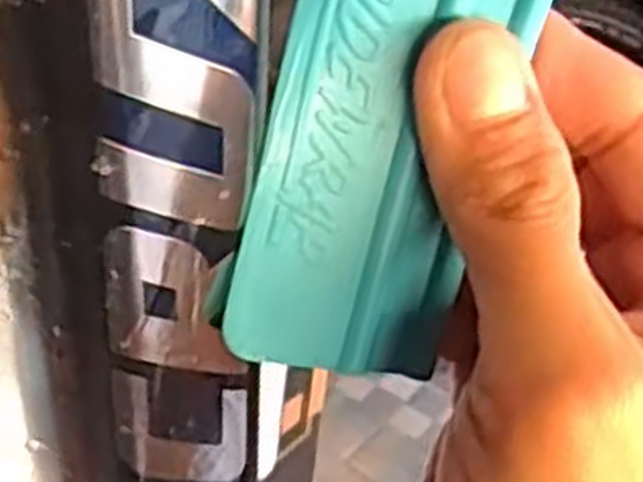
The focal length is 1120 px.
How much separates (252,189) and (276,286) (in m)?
0.019

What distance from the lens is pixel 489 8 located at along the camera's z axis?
193 mm

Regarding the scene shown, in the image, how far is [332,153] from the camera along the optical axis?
0.198 metres

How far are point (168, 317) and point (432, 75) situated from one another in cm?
6.4

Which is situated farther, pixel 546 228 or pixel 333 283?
pixel 333 283

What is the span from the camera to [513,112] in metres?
0.189

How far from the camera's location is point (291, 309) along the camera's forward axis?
207 millimetres

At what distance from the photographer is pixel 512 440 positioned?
6.88 inches

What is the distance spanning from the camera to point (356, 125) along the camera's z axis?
197mm

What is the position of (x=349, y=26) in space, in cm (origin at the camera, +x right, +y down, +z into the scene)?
(0.5, -3.7, 19.0)

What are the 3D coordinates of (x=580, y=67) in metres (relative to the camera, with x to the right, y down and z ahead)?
(0.047, -0.032, 0.201)

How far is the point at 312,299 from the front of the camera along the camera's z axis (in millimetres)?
208

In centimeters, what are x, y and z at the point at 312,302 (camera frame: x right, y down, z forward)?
(-0.2, 1.1, 20.8)

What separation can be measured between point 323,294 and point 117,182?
47 mm

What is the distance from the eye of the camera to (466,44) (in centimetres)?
18.7

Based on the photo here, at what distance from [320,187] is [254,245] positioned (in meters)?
0.016

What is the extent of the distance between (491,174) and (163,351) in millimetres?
69

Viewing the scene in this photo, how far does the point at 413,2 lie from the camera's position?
7.46 inches

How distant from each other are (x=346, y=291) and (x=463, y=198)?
0.032m
